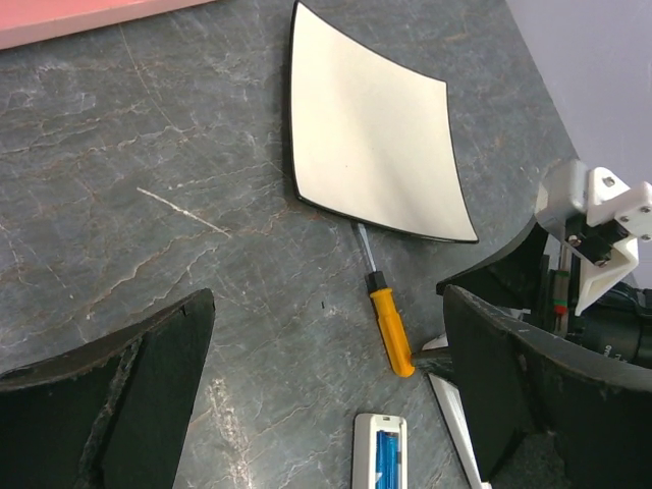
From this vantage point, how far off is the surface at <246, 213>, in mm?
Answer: 300 millimeters
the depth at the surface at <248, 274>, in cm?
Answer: 28.5 centimeters
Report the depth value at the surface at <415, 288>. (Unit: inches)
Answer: 14.7 inches
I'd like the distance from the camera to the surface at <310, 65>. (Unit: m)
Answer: 0.370 meters
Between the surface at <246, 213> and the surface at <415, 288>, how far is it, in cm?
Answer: 17.3 centimeters
